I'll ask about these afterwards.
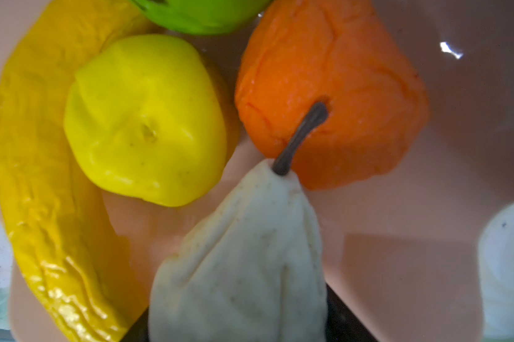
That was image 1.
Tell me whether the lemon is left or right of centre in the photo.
Left
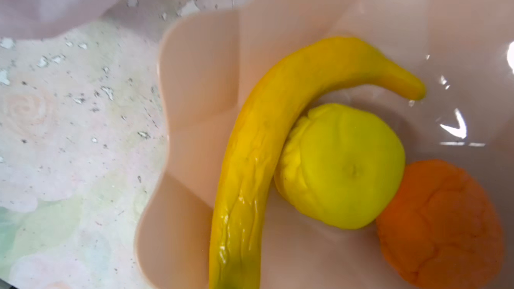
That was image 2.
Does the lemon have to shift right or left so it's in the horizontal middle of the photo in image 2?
Left
